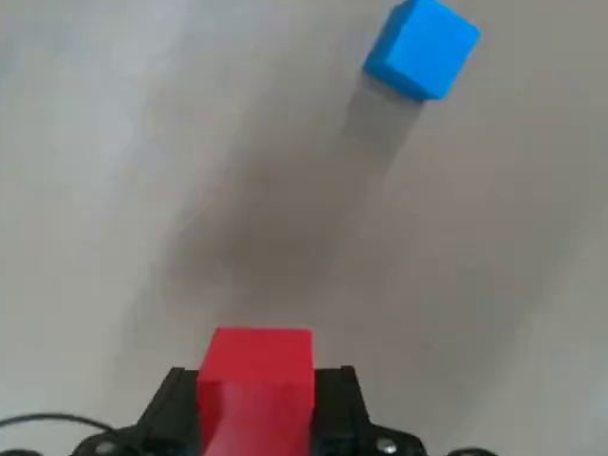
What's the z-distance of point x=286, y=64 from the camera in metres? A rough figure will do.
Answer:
about 0.24 meters
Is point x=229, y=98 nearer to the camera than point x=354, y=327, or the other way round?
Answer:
point x=229, y=98
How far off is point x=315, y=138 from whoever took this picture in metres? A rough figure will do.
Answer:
about 0.25 meters
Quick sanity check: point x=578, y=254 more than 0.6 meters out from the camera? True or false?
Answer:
false
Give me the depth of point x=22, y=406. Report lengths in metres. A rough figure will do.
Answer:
about 0.25 meters
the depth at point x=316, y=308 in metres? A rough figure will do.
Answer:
about 0.27 meters
